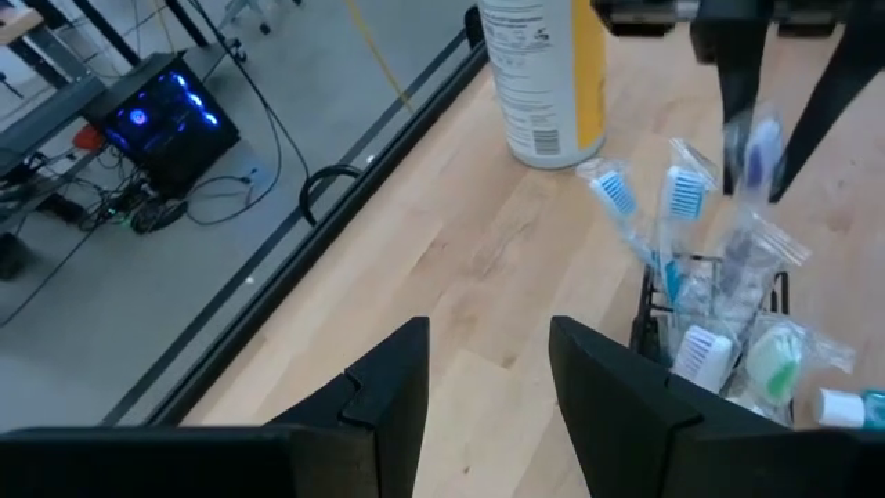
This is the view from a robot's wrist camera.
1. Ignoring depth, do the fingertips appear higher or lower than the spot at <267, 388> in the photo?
Higher
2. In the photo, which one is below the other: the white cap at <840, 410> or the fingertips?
The white cap at <840, 410>
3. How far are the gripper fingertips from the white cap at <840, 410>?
Roughly 29.2 cm
